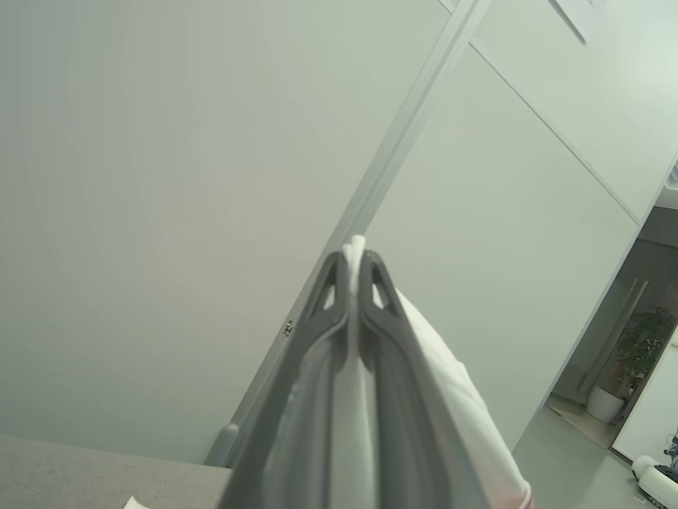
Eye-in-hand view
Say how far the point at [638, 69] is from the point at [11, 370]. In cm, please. About 163.9 cm apart.
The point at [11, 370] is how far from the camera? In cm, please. About 61.4 cm from the camera.
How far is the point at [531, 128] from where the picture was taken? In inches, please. I'd say 35.5 in.
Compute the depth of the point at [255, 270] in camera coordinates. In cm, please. Estimated at 73.2 cm.
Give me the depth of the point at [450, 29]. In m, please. The depth is 0.739 m.
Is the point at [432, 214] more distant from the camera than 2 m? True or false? False
